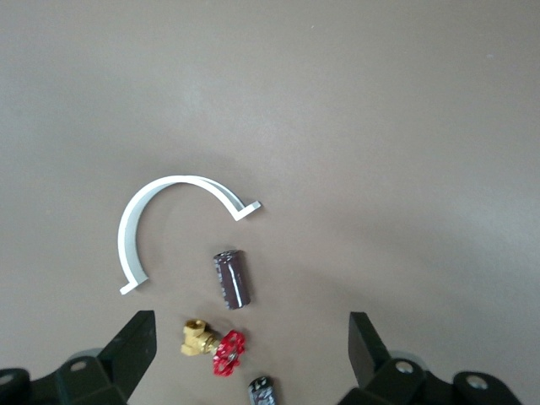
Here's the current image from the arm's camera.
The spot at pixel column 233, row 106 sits 0.37m from the camera.
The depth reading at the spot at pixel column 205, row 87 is 0.37m.
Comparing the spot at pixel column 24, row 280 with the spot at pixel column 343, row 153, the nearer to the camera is the spot at pixel column 343, row 153.
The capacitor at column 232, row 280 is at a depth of 0.36m.
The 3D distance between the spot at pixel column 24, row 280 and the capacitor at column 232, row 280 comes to 0.31m.
